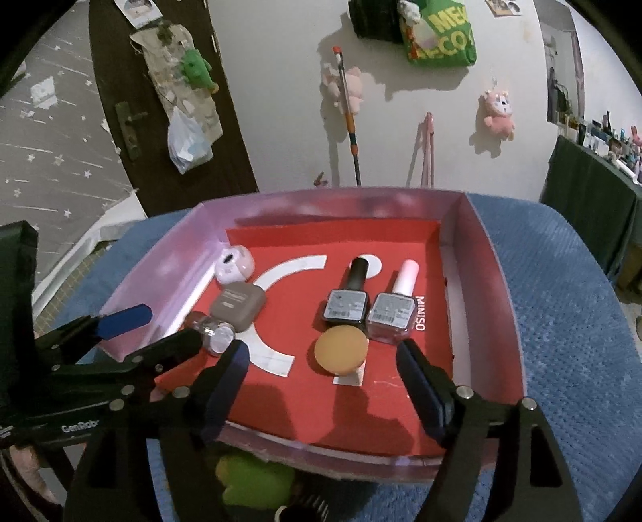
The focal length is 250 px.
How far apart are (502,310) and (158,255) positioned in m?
0.317

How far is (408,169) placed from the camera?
1.175 metres

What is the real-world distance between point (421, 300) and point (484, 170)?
128.2 centimetres

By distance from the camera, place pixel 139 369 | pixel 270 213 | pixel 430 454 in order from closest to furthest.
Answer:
pixel 139 369 → pixel 430 454 → pixel 270 213

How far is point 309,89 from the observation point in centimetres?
99.1

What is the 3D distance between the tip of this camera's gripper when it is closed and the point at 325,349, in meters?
0.041

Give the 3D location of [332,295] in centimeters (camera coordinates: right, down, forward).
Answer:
(0.8, 1.3, 20.0)

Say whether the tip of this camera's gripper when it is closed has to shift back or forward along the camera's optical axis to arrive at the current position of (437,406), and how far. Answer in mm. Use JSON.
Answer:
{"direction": "back", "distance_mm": 63}

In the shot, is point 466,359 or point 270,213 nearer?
point 466,359

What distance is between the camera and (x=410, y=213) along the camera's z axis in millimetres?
230

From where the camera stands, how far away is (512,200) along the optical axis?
11.74 inches

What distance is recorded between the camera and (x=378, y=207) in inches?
9.32

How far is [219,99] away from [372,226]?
4.428 feet

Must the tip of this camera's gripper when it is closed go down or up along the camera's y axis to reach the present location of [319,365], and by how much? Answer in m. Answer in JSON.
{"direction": "down", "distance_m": 0.028}

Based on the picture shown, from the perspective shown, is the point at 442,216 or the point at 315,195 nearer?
the point at 442,216

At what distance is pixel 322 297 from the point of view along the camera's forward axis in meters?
0.227

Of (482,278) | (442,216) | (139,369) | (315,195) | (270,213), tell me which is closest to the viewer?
(139,369)

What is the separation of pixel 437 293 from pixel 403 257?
0.180ft

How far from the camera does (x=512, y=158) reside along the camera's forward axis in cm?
89.3

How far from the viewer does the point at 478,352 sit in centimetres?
13.7

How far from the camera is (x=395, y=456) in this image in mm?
117

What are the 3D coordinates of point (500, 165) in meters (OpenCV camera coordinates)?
(0.956, -0.608, 0.950)

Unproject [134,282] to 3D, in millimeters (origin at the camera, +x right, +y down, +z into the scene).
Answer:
(-198, 3, 205)

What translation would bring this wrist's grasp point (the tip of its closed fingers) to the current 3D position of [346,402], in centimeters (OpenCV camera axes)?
(1.5, 4.7, 2.3)

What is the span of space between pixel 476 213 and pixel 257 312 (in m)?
0.210

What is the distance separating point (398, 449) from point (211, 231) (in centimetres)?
32.8

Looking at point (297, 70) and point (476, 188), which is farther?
point (476, 188)
